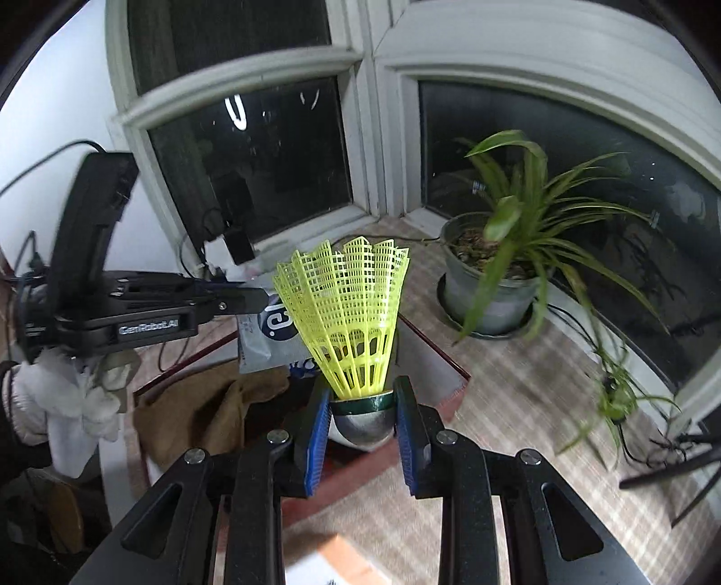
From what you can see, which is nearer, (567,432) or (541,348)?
(567,432)

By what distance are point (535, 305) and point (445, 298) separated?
15.6cm

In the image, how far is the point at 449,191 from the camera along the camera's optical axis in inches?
19.33

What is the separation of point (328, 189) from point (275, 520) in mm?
601

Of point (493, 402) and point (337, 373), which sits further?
point (493, 402)

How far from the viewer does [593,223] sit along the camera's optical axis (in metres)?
0.258

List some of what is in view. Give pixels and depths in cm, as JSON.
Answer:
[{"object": "yellow shuttlecock", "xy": [349, 315], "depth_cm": 11.4}]

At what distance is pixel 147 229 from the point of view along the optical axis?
12.92 inches

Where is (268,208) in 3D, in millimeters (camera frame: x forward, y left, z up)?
(510, 186, 208)

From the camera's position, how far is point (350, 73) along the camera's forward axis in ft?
1.216

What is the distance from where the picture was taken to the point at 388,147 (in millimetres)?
472

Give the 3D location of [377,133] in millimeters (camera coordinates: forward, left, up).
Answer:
(461, -31, 348)

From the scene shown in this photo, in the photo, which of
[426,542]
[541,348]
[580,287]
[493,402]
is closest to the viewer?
[426,542]

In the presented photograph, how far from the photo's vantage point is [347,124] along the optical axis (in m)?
0.462

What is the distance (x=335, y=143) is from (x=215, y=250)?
0.319m

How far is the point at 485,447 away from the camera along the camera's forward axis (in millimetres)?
262

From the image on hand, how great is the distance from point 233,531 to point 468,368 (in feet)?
1.105

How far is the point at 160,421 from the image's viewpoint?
0.199m
